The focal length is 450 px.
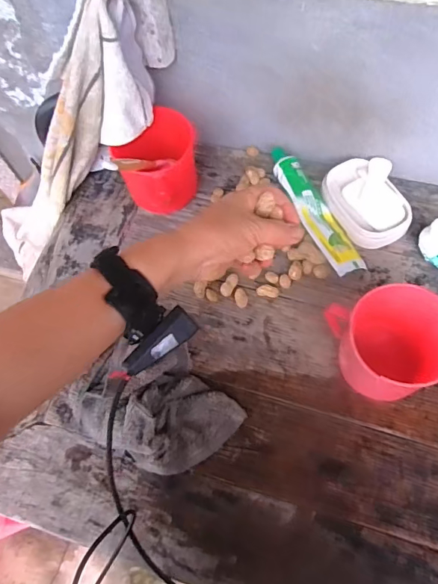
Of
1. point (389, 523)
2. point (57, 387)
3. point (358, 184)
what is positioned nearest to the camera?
point (57, 387)

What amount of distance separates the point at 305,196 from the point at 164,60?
0.752 ft

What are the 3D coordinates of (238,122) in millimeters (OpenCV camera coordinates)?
(27, -235, 616)

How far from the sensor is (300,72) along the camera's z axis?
504 millimetres

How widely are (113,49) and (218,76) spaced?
0.16 m

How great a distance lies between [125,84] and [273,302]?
0.29m

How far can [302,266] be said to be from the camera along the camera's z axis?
533mm

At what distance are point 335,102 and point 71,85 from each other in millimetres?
296

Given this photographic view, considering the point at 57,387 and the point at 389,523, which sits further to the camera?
the point at 389,523

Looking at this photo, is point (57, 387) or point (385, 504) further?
point (385, 504)

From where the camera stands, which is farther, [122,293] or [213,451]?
[213,451]

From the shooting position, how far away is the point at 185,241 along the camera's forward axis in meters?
0.37

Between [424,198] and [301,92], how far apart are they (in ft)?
0.69

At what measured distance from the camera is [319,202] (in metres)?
0.57

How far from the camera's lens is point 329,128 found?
0.56 m

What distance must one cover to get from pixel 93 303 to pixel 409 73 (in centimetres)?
39.2

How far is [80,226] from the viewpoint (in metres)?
0.59

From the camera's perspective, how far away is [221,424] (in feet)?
1.54

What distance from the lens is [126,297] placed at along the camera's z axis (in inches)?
14.01

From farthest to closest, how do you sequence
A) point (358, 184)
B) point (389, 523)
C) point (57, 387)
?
point (358, 184) > point (389, 523) > point (57, 387)

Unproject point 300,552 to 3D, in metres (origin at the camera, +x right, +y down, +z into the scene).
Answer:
(0.077, 0.248, 0.424)

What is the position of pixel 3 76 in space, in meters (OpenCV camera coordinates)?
(-0.318, -0.318, 0.657)

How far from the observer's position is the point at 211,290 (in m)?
0.55
